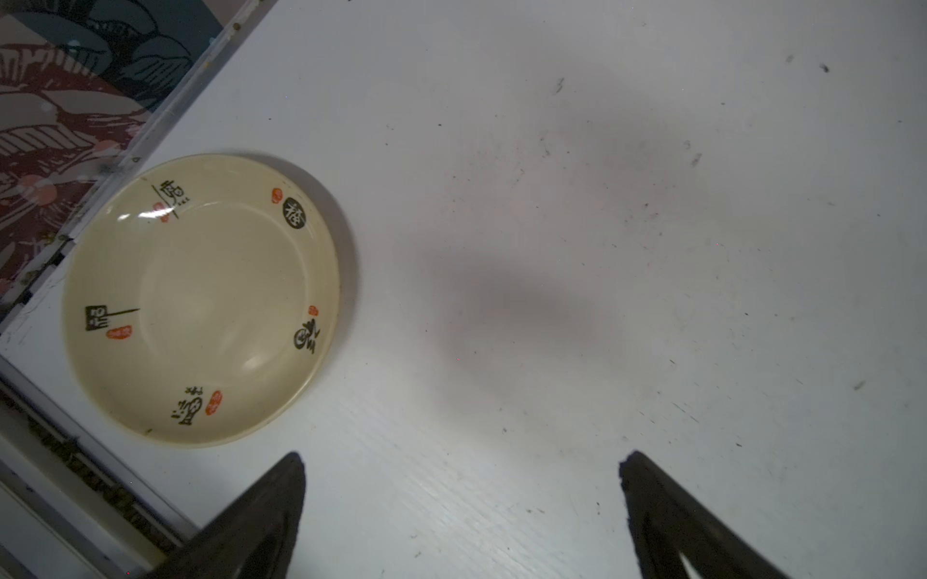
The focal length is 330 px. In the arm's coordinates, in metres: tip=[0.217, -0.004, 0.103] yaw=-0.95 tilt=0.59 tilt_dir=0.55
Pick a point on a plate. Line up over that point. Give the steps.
Plate: at (204, 286)
Going straight down, the gripper lands at: (454, 395)
Gap right in the image ≈ -0.151 m
Gap up in the image ≈ 0.060 m
Image right, in the arm's axes = (cos(yaw), sin(yaw)) = (cos(-0.95), sin(-0.95)) = (0.582, -0.813)
Image up, in the arm's axes = (-sin(yaw), cos(yaw)) = (0.813, 0.582)
Move = gap right * image right + gap up * image up = -0.151 * (0.582, -0.813) + 0.060 * (0.813, 0.582) = (-0.039, 0.158) m
Target = tip + move = (0.217, -0.004) + (-0.039, 0.158) = (0.178, 0.154) m
Length of the move = sqrt((-0.039)^2 + 0.158^2) = 0.163 m
Lined up already (within 0.02 m)? 0.163 >= 0.02, so no
